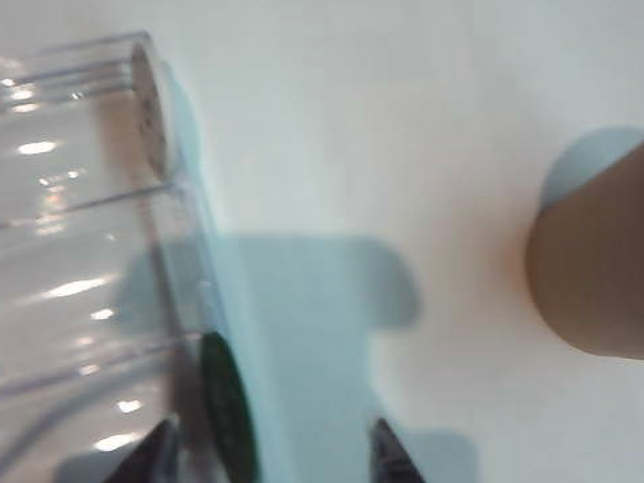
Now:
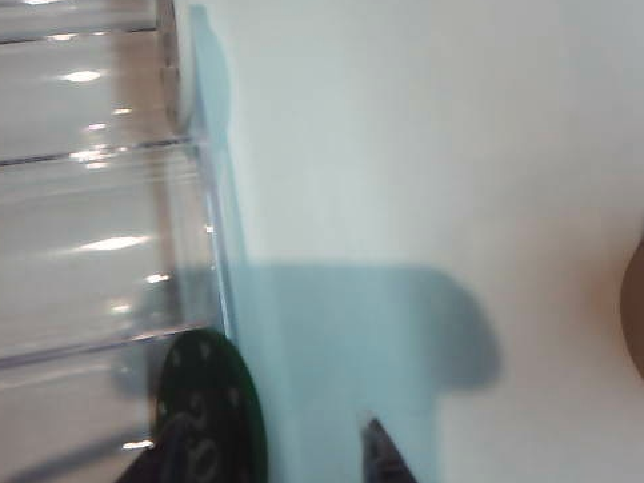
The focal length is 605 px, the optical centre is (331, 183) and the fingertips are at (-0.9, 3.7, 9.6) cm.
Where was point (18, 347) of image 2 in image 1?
[46, 368]
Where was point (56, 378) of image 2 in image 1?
[81, 389]
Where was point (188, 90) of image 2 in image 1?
[172, 149]
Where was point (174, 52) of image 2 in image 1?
[156, 120]
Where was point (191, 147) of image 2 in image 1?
[175, 190]
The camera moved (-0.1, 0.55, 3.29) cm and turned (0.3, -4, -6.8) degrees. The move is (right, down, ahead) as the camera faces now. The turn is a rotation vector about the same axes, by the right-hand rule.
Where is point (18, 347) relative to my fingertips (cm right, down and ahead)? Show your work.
Match in image 1: (46, 368)
Lens distortion: small
Without the rotation = (46, 368) rotated by (-0.3, 4, 6.8) degrees = (76, 334)
Parallax in x = 76 - 18 = 58 px
Pixels from centre = 76 - 331 = -255 px
Depth = (focal length · move right - pixels from centre · move ahead) / parallax = (605 · (-0.1) - (-255) · 3.29) / 58 = (-60.5 - (-838.95)) / 58 = 778.45 / 58 = 13.4 cm
Right of the camera = (x - centre x) · depth / focal length = (18 - 331) · 13.4 / 605 = -6.9 cm
Down from the camera = (y - centre y) · depth / focal length = (347 - 183) · 13.4 / 605 = 3.6 cm
Offset = (right, down, depth) - fingertips = (-6.9, 3.6, 13.4) - (-0.9, 3.7, 9.6) = (-6.0, -0.1, 3.8) cm
Is that point where the fingertips would close? no
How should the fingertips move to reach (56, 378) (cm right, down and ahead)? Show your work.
Match in image 1: (81, 389)
Lens distortion: small
Without the rotation = (81, 389) rotated by (-0.3, 4, 6.8) degrees = (107, 359)
Parallax in x = 107 - 56 = 51 px
Pixels from centre = 107 - 331 = -224 px
Depth = (focal length · move right - pixels from centre · move ahead) / parallax = (605 · (-0.1) - (-224) · 3.29) / 51 = (-60.5 - (-736.96)) / 51 = 676.46 / 51 = 13.3 cm
Right of the camera = (x - centre x) · depth / focal length = (56 - 331) · 13.3 / 605 = -6.0 cm
Down from the camera = (y - centre y) · depth / focal length = (378 - 183) · 13.3 / 605 = 4.3 cm
Offset = (right, down, depth) - fingertips = (-6.0, 4.3, 13.3) - (-0.9, 3.7, 9.6) = (-5.1, 0.6, 3.7) cm
Is that point where the fingertips would close? no
